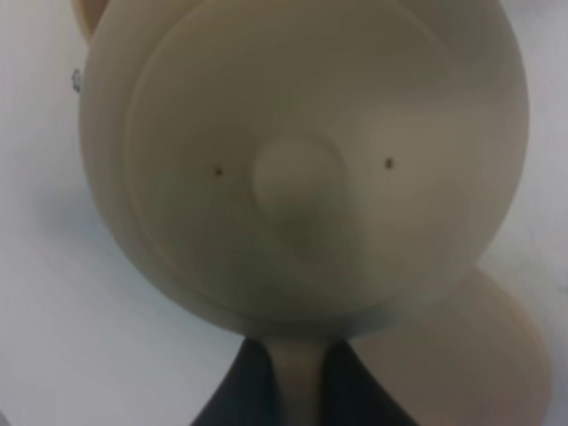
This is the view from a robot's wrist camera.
Input: distance the surface at (75, 39) and the surface at (216, 354)
Report lengths in millimetres.
Output: Somewhere around 174 millimeters.
Input: Is the surface at (216, 354) more remote from the camera than the surface at (540, 225)? Yes or no?
Output: Yes
Input: Distance of the surface at (549, 364) from the lens in millimetres?
Output: Close to 221 millimeters.
Input: Is the gap between the camera and the surface at (500, 280) smaller than 500 millimeters? Yes or no?
Output: Yes
Input: How far back from the lens is the surface at (106, 403) in millimetres?
Output: It's about 352 millimeters away.
Input: What's the distance to the surface at (39, 408) from the camera position in millimetres?
Output: That's 388 millimeters.
